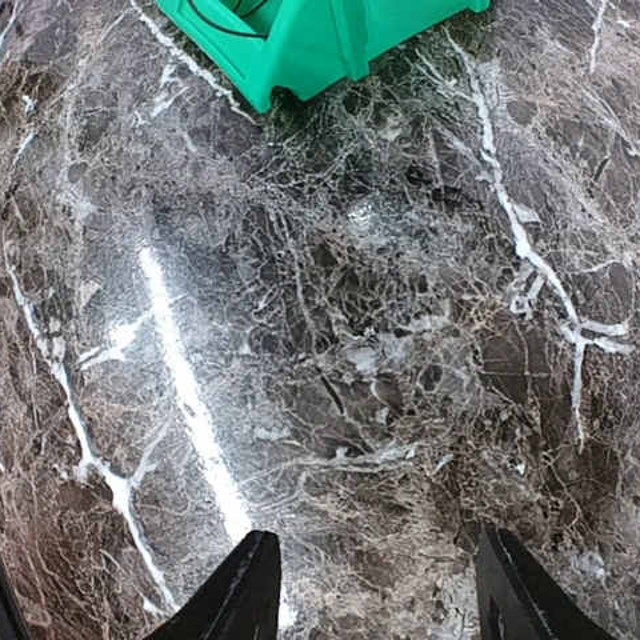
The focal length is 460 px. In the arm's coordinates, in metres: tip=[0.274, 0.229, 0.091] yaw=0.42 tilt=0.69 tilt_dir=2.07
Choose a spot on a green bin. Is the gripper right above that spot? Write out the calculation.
Green bin: pixel (299, 46)
Spot straight below the gripper: (393, 501)
Gap right in the image ≈ -0.036 m
Gap up in the image ≈ 0.187 m
Image right, in the arm's axes = (cos(yaw), sin(yaw)) = (cos(0.42), sin(0.42)) = (0.913, 0.408)
Image up, in the arm's axes = (-sin(yaw), cos(yaw)) = (-0.408, 0.913)
Move = gap right × image right + gap up × image up = -0.036 × (0.913, 0.408) + 0.187 × (-0.408, 0.913) = (-0.109, 0.156) m
New position = tip + move = (0.274, 0.229) + (-0.109, 0.156) = (0.165, 0.385) m
Distance to move = √((-0.109)² + 0.156²) = 0.190 m
Lined up (within 0.02 m)? 0.190 ≥ 0.02, so no
